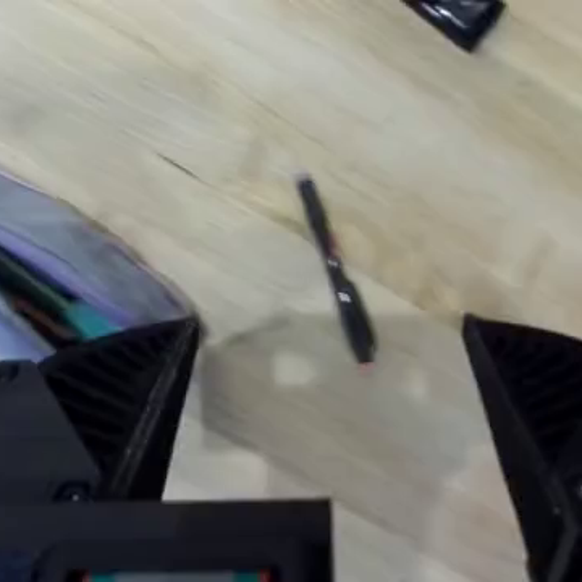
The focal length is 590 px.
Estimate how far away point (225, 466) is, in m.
0.377
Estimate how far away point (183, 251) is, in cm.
38.5
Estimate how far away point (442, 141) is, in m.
0.409
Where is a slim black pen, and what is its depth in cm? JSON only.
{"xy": [356, 324], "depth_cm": 38.7}
